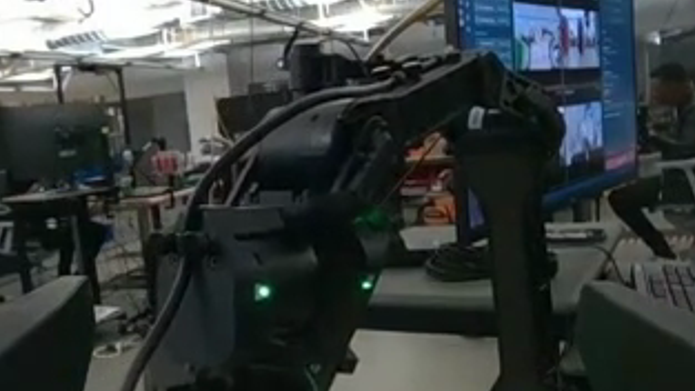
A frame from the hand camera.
sensor-to-spot at (27,138) distance - 4.05 meters.
the spot at (25,138) depth from viewpoint - 4.05 meters.
camera range to the spot at (438,365) - 3.42 meters.
deeper of the spot at (105,272) and the spot at (571,165) - The spot at (105,272).
distant one of the spot at (218,323), the spot at (405,318) - The spot at (405,318).
